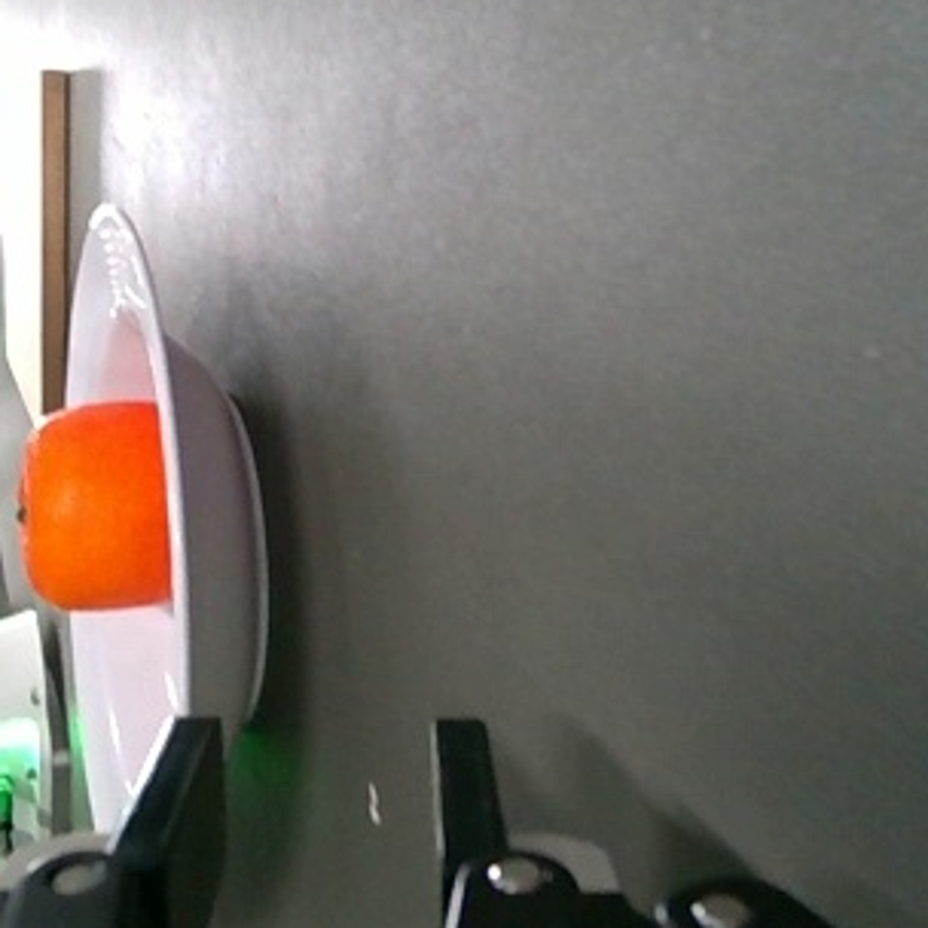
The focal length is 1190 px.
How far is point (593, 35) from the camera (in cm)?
16.6
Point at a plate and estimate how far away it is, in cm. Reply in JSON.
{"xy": [218, 535], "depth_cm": 29.4}
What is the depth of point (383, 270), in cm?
24.3
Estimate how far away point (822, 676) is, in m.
0.13
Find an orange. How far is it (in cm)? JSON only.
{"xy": [96, 508], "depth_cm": 34.3}
